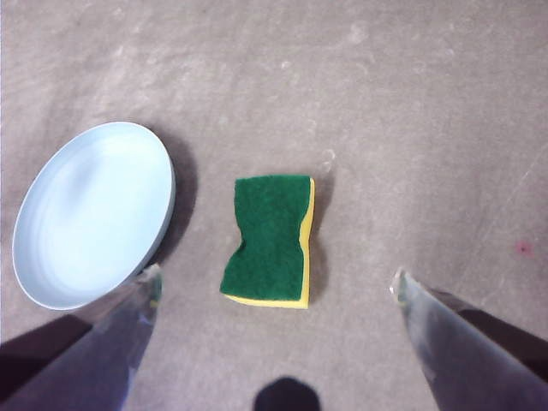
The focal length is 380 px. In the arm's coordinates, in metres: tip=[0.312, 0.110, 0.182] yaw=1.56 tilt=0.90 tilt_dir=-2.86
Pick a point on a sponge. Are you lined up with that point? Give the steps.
Sponge: at (267, 273)
Spot straight below the gripper: (359, 344)
Offset right in the image ≈ -0.060 m
Offset up in the image ≈ 0.048 m
Image right, in the arm's axes = (cos(yaw), sin(yaw)) = (cos(1.56), sin(1.56)) = (0.011, 1.000)
Image up, in the arm's axes = (-sin(yaw), cos(yaw)) = (-1.000, 0.011)
Move = offset right × image right + offset up × image up = -0.060 × (0.011, 1.000) + 0.048 × (-1.000, 0.011) = (-0.049, -0.059) m
Goal = tip + move = (0.312, 0.110) + (-0.049, -0.059) = (0.263, 0.051) m
Distance to move = √((-0.049)² + (-0.059)²) = 0.077 m
Lined up (within 0.02 m)? 0.077 ≥ 0.02, so no
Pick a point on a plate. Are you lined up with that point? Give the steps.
Plate: at (92, 223)
Spot straight below the gripper: (359, 344)
Offset right in the image ≈ -0.271 m
Offset up in the image ≈ 0.132 m
Image right, in the arm's axes = (cos(yaw), sin(yaw)) = (cos(1.56), sin(1.56)) = (0.011, 1.000)
Image up, in the arm's axes = (-sin(yaw), cos(yaw)) = (-1.000, 0.011)
Move = offset right × image right + offset up × image up = -0.271 × (0.011, 1.000) + 0.132 × (-1.000, 0.011) = (-0.135, -0.270) m
Goal = tip + move = (0.312, 0.110) + (-0.135, -0.270) = (0.177, -0.160) m
Distance to move = √((-0.135)² + (-0.270)²) = 0.302 m
Lined up (within 0.02 m)? 0.302 ≥ 0.02, so no
